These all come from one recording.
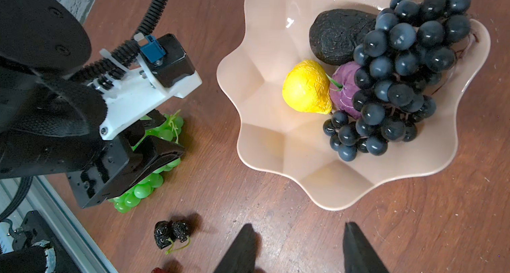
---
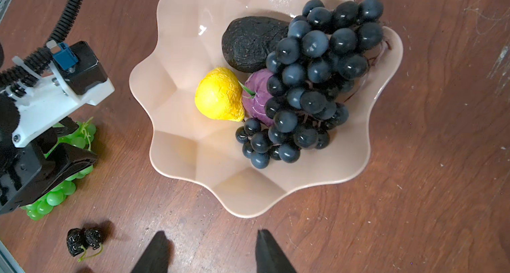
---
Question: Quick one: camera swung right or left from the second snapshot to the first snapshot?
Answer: left

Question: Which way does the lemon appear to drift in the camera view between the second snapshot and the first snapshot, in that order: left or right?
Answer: right

